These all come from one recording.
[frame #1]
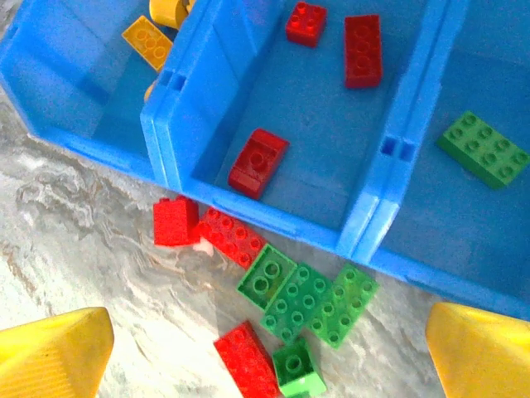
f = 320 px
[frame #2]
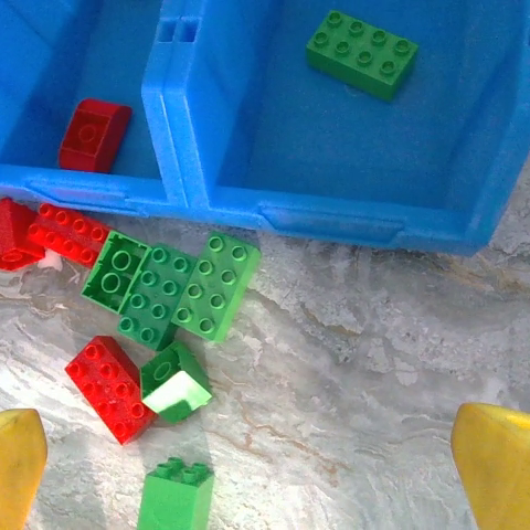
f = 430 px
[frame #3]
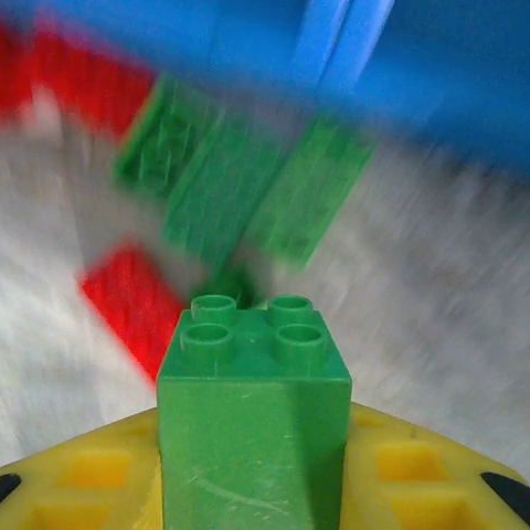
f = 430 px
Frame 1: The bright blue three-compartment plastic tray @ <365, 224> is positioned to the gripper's right.
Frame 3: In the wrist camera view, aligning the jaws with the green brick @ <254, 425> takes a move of 0.1 cm right and 1.9 cm up.
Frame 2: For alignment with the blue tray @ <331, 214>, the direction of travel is right.
